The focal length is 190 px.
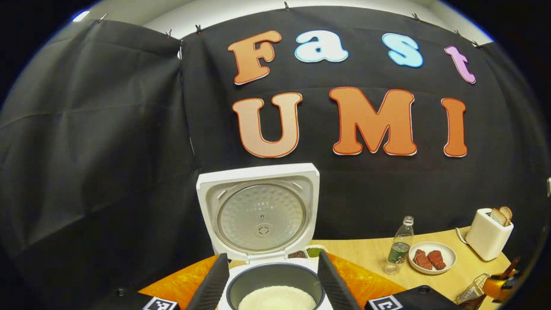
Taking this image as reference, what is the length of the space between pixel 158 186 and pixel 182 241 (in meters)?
0.34

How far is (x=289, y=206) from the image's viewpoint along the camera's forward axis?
1.172 ft

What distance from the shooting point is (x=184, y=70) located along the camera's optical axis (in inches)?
37.01

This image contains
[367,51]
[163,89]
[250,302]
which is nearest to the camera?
[250,302]

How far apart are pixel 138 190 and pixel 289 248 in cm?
61.9

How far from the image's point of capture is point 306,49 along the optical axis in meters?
0.70

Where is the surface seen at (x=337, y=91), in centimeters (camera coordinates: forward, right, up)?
(67.6, 23.9, 28.6)

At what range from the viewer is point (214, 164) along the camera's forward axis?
977 mm

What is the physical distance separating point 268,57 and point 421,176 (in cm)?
86.7

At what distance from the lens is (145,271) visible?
49.0 cm

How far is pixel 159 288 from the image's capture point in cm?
6.6

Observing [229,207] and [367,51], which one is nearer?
[229,207]

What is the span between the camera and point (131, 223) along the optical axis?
51.5cm

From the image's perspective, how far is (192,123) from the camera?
3.181 feet

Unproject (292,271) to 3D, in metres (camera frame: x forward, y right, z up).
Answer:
(0.355, 0.042, -0.300)

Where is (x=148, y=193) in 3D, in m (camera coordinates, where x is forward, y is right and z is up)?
(0.636, -0.525, -0.158)

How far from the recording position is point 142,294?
0.05 metres

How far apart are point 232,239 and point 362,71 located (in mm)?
789

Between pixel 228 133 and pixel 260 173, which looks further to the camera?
pixel 228 133

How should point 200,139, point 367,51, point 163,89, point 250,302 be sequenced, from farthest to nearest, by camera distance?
point 200,139
point 163,89
point 367,51
point 250,302

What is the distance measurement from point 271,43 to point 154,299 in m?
0.98

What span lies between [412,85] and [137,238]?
4.203 feet

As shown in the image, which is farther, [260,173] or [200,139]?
[200,139]
